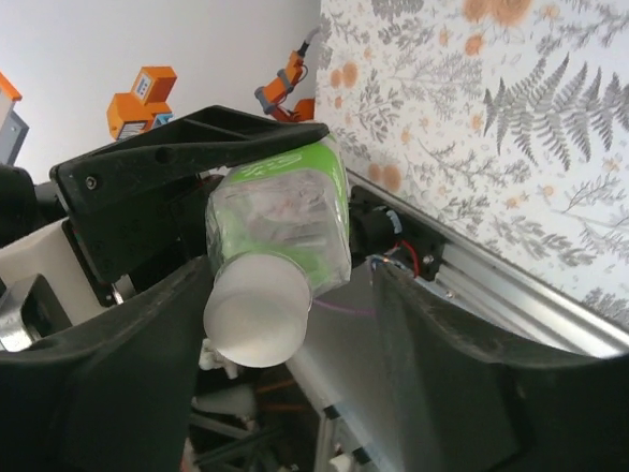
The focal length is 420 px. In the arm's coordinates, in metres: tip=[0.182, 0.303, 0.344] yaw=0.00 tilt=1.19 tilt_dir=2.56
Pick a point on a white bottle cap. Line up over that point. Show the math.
White bottle cap: pixel (258, 314)
Going straight down, the gripper lands at: (314, 262)
Error right in the picture: about 0.021 m (measured parallel to the ground, though from here the point appears left of the landing spot)
Error up in the picture: about -0.001 m
Picture right, in the arm's axes = (cos(yaw), sin(yaw)) = (cos(0.00), sin(0.00)) = (1.000, 0.000)
Picture up, in the arm's axes = (-sin(yaw), cos(yaw)) = (0.000, 1.000)
Move = error right * picture right + error up * picture up = 0.021 * (1.000, 0.000) + (-0.001) * (0.000, 1.000) = (0.021, -0.001) m
New position = tip + move = (0.182, 0.303) + (0.021, -0.001) = (0.203, 0.302) m
Distance to move = sqrt(0.021^2 + (-0.001)^2) = 0.021 m
Already lined up (within 0.02 m)? 0.021 >= 0.02, so no
